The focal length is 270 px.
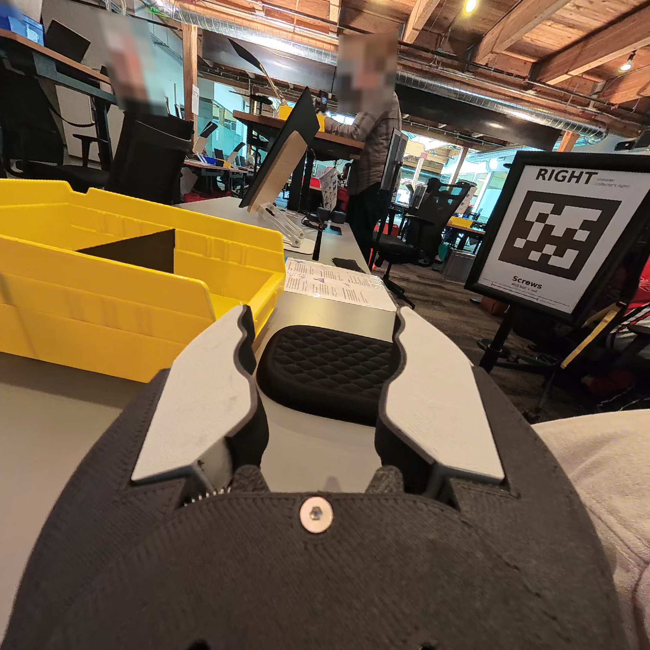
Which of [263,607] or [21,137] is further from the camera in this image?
[21,137]

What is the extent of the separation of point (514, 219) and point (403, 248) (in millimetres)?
1586

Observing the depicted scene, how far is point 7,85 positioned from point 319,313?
2.989m

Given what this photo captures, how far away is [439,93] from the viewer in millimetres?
4886

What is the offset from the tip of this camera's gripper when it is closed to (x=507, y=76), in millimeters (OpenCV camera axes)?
(3141, -4280, 4553)

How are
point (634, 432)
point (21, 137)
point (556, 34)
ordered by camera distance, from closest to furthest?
point (634, 432) → point (21, 137) → point (556, 34)

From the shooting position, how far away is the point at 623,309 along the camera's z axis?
1.161m

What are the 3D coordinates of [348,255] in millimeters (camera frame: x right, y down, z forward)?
(80, -239, 942)

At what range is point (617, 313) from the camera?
117.6 cm

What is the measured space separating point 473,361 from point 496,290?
142.5 centimetres

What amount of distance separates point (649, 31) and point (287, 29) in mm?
4722

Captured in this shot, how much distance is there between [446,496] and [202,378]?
7.2 centimetres

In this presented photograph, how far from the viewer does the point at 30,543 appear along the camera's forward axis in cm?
12.2

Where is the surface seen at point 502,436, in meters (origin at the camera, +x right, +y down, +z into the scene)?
(0.044, 0.028, 0.067)

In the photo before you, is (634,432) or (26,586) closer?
(26,586)

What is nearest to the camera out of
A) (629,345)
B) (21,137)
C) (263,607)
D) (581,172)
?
(263,607)

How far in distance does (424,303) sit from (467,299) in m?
0.788

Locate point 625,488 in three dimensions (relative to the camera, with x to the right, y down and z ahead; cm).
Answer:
(18.4, 10.0, 16.7)

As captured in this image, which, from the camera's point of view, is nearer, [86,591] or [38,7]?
[86,591]

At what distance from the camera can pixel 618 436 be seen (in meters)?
0.196

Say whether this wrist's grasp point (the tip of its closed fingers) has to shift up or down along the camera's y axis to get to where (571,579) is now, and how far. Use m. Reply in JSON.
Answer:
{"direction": "down", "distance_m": 0.051}

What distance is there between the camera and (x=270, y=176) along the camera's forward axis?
2.266 ft

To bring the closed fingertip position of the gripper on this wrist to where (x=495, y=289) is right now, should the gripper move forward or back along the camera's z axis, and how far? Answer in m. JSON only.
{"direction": "forward", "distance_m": 0.527}

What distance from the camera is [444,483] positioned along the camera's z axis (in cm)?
6.0

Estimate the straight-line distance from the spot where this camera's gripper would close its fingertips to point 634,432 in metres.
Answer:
0.239

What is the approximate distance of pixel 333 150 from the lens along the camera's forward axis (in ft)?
5.599

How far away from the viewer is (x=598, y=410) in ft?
4.880
